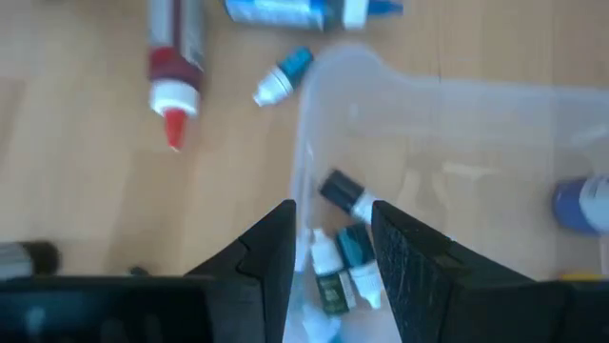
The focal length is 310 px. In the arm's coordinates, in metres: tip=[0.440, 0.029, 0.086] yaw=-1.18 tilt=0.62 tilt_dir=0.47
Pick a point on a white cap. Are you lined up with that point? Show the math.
White cap: pixel (328, 265)
Going straight down, the gripper lands at: (329, 235)
Offset right in the image ~ -0.001 m
Offset up in the image ~ -0.017 m
Image right, in the arm's axes = (cos(yaw), sin(yaw)) = (cos(-1.18), sin(-1.18)) = (0.381, -0.925)
Image up, in the arm's axes = (-sin(yaw), cos(yaw)) = (0.925, 0.381)
Move = offset right * image right + offset up * image up = -0.001 * (0.381, -0.925) + (-0.017) * (0.925, 0.381) = (-0.016, -0.006) m
Target = tip + move = (0.440, 0.029) + (-0.016, -0.006) = (0.424, 0.023) m
Length of the move = sqrt((-0.016)**2 + (-0.006)**2) = 0.017 m
Lined up (within 0.02 m)? 0.017 < 0.02, so yes
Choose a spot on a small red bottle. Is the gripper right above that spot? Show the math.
Small red bottle: pixel (174, 14)
Going straight down, the gripper lands at: (329, 235)
Offset right in the image ~ -0.096 m
Offset up in the image ~ 0.136 m
Image right, in the arm's axes = (cos(yaw), sin(yaw)) = (cos(-1.18), sin(-1.18)) = (0.381, -0.925)
Image up, in the arm's axes = (-sin(yaw), cos(yaw)) = (0.925, 0.381)
Move = offset right * image right + offset up * image up = -0.096 * (0.381, -0.925) + 0.136 * (0.925, 0.381) = (0.089, 0.141) m
Target = tip + move = (0.440, 0.029) + (0.089, 0.141) = (0.529, 0.170) m
Length of the move = sqrt(0.089**2 + 0.141**2) = 0.167 m
Lined up (within 0.02 m)? 0.167 >= 0.02, so no
